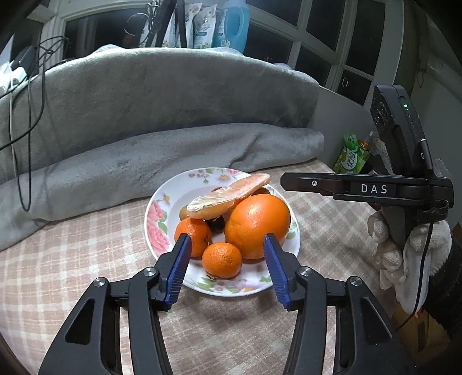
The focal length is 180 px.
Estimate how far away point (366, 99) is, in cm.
114.5
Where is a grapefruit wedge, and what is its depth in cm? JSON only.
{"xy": [228, 195], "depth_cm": 18.3}
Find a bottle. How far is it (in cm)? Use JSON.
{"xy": [363, 154], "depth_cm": 58.3}
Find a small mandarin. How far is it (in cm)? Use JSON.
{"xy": [221, 260], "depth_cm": 14.0}
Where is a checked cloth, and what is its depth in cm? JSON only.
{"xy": [87, 260], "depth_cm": 14.7}
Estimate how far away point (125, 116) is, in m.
0.20
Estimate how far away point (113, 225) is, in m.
0.19
